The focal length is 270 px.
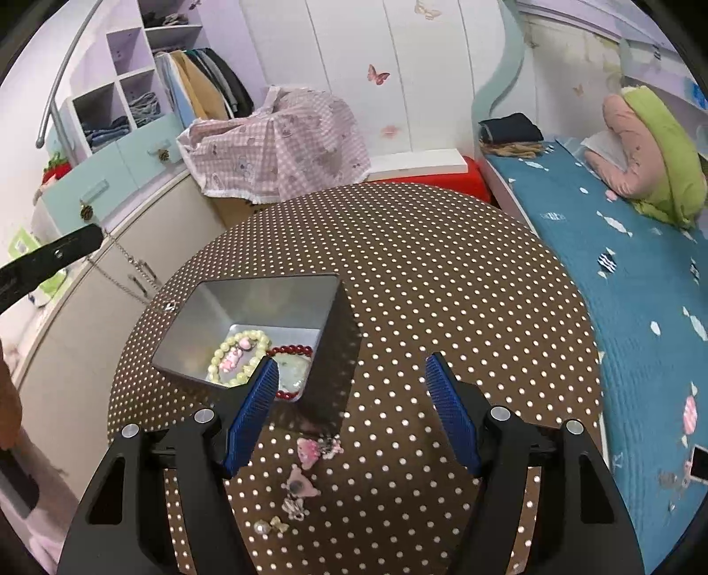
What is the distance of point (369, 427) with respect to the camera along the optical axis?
0.173 metres

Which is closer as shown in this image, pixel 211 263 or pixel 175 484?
pixel 175 484

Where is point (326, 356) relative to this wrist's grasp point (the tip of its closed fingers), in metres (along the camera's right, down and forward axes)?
(-0.014, 0.000, 0.028)

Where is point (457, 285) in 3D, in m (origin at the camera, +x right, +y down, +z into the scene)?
(0.102, -0.008, 0.241)

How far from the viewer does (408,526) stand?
4.64 inches

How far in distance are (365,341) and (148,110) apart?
4.507 ft

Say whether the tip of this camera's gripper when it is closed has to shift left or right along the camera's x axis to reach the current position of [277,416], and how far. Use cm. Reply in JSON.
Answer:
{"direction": "left", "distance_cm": 4.6}

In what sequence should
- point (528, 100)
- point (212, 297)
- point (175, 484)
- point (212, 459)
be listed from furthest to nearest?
point (528, 100)
point (212, 297)
point (175, 484)
point (212, 459)

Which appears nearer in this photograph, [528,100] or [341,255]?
[341,255]

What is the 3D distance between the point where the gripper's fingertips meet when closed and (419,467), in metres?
0.087

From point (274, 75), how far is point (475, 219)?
1.567 m

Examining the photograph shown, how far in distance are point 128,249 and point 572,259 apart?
137.3 cm

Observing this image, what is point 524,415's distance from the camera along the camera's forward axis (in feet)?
0.474

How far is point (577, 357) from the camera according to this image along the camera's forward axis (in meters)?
0.155

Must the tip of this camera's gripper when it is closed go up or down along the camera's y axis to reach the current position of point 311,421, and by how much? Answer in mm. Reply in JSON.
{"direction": "down", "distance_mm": 38}

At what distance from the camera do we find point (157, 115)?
81.6 centimetres

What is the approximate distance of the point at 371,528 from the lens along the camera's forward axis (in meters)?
0.122

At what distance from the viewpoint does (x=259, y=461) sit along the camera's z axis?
169mm

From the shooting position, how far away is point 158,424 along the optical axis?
0.674ft

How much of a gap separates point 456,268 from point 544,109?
5.414 feet

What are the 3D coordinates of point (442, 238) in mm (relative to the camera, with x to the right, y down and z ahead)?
(107, -63, 294)

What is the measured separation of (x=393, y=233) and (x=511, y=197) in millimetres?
872

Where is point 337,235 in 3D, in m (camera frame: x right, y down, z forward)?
(-0.014, -0.075, 0.348)

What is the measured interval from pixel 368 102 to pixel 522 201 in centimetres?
102.2

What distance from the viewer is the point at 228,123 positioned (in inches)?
38.37

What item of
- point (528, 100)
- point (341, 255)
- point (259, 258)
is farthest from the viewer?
point (528, 100)
